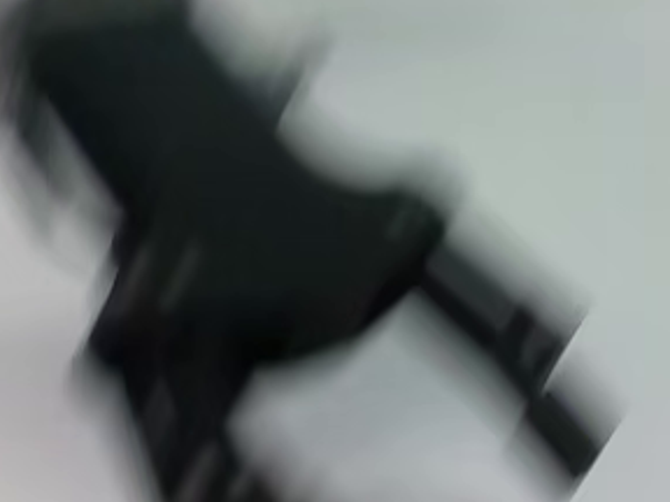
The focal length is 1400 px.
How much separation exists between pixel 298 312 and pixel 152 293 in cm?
3.3

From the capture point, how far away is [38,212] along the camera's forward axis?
1.721 ft

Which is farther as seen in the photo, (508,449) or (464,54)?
(464,54)

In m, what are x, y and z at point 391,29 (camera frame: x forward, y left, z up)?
(0.605, -0.024, 0.096)

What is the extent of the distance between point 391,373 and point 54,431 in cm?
10.8

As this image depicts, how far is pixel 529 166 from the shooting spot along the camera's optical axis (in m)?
0.54

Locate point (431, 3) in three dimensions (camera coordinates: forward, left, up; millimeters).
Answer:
(620, -43, 110)

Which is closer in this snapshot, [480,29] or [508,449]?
[508,449]

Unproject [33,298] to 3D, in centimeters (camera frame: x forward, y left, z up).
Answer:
(49.4, 10.2, -1.6)

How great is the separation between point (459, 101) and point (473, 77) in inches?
0.69

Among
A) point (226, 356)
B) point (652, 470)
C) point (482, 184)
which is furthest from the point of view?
point (482, 184)

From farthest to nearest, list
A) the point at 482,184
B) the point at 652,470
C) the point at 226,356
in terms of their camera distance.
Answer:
the point at 482,184
the point at 652,470
the point at 226,356

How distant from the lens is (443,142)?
552 mm

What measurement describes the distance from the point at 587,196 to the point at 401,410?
0.13m

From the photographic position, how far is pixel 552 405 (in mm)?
354

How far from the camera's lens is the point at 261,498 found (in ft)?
0.96

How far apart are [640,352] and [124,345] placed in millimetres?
221

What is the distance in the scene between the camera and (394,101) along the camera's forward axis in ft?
1.87

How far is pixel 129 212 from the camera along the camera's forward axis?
1.101 ft

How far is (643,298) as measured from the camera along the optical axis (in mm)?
494

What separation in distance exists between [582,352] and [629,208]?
3.03 inches

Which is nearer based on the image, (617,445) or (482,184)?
(617,445)

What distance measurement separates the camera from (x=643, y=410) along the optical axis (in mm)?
458
